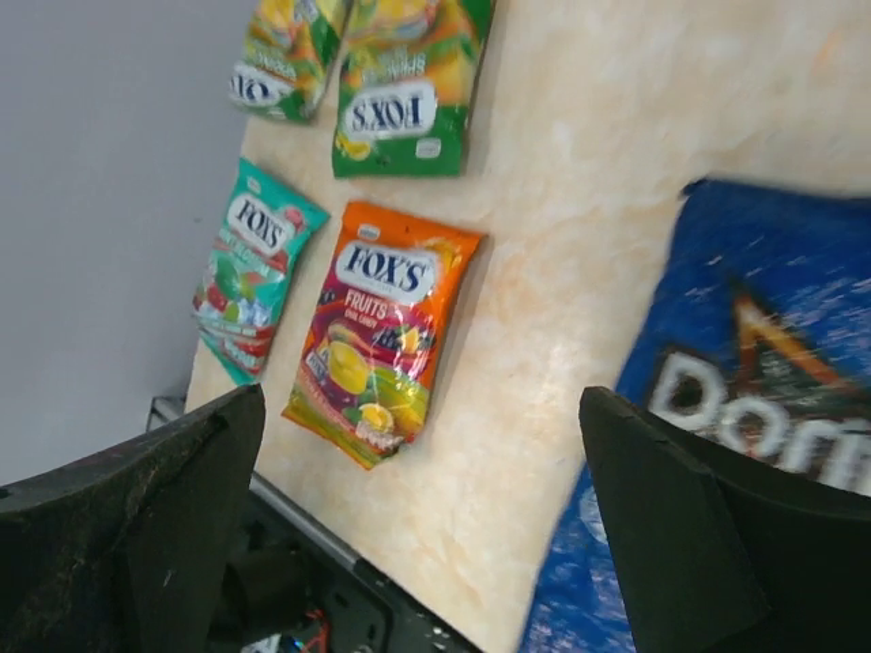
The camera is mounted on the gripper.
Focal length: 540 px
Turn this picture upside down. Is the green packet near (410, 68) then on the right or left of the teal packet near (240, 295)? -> Left.
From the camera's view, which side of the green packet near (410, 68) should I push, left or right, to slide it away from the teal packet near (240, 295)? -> Left.
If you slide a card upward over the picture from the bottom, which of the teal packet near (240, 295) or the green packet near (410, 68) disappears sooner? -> The teal packet.
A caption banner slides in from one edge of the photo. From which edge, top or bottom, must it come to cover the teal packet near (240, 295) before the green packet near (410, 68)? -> Bottom.
